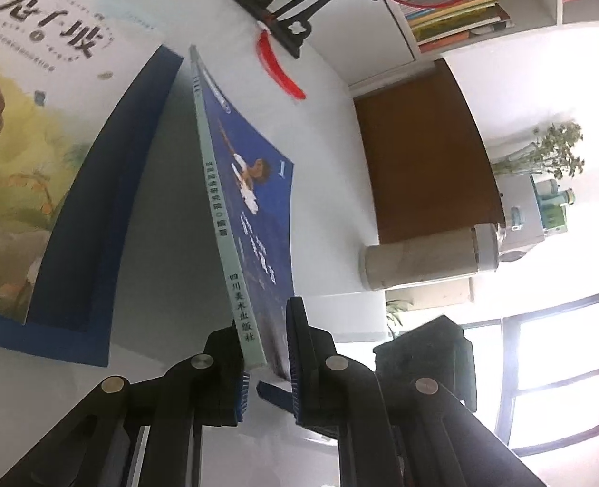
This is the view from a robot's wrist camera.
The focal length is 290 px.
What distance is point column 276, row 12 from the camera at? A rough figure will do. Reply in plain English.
The camera sees point column 276, row 12 at a depth of 12 in.
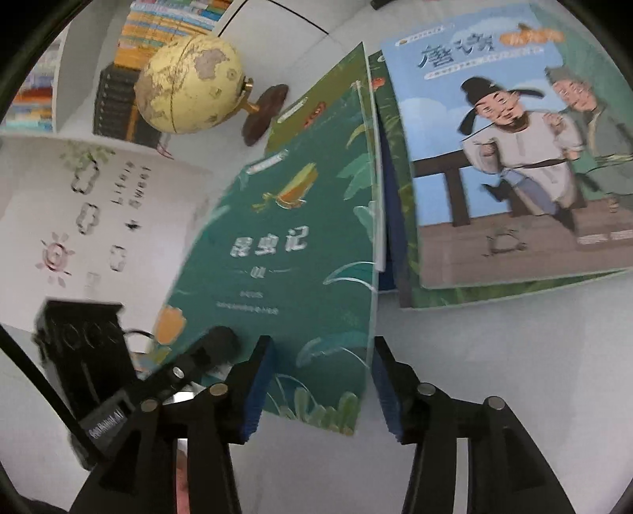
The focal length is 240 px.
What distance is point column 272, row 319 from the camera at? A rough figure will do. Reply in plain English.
The camera sees point column 272, row 319 at a depth of 5 in.
